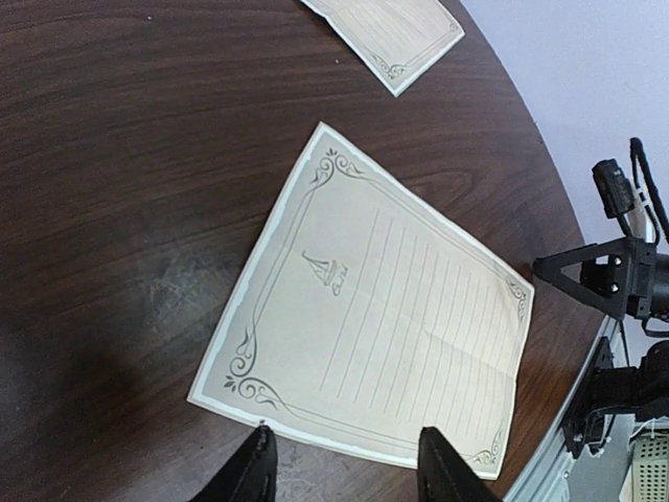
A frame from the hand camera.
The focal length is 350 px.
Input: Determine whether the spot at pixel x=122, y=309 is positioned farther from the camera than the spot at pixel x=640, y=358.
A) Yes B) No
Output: B)
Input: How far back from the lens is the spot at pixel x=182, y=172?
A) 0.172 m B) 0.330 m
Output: A)
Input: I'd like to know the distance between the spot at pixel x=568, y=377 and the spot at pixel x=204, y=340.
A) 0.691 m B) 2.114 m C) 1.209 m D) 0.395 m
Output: D)
